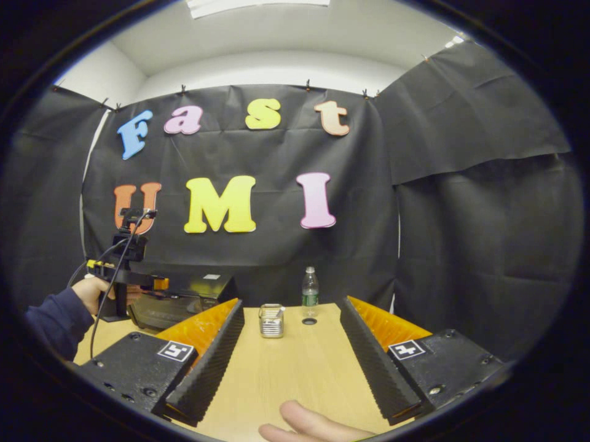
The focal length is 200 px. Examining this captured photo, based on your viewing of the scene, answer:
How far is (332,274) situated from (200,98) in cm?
137.0

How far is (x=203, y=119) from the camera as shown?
2.889ft

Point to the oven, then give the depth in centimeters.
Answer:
(190, 294), 44.6 centimeters

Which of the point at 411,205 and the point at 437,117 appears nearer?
the point at 437,117

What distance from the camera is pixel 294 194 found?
92.7 cm

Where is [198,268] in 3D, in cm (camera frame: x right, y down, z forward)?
(-46.4, 25.9, 84.4)

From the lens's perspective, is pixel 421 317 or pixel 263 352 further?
pixel 421 317

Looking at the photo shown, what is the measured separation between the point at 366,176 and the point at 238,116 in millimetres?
787

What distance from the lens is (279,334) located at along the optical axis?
1.763 ft

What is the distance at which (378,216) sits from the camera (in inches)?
37.30

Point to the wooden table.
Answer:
(300, 368)

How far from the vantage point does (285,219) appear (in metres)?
0.92

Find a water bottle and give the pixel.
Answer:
(310, 294)

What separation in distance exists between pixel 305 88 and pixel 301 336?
1464 mm

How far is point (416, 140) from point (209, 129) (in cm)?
106.6

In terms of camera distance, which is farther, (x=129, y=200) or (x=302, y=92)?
(x=302, y=92)

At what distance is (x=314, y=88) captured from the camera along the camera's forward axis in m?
1.00

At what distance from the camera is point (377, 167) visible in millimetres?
971

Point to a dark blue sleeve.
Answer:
[58, 316]

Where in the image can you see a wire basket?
(271, 320)

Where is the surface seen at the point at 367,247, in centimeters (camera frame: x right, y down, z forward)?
(36.3, 15.0, 93.2)

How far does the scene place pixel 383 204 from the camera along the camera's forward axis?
95.3 centimetres
